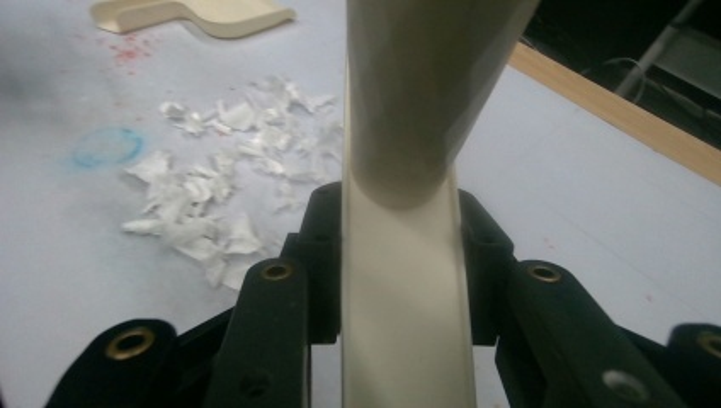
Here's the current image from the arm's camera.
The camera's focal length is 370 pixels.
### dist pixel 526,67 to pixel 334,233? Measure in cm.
46.1

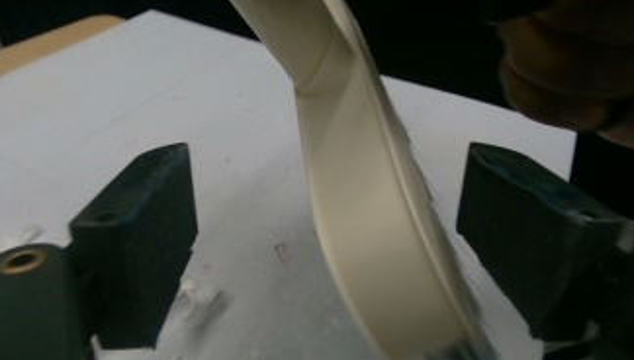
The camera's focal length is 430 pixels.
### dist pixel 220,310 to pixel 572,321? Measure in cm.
18.4

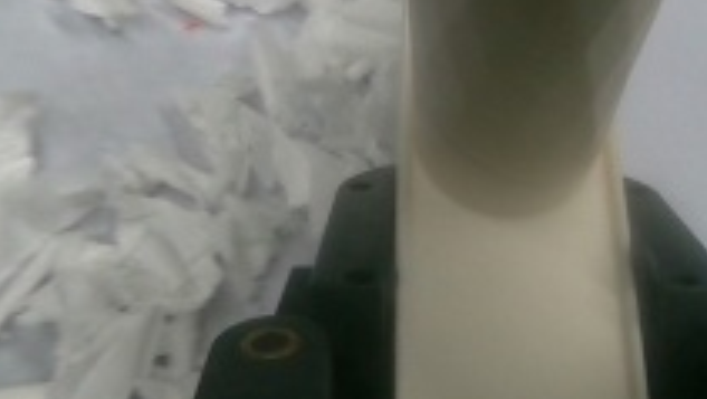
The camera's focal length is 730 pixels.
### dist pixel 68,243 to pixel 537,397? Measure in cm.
10.9

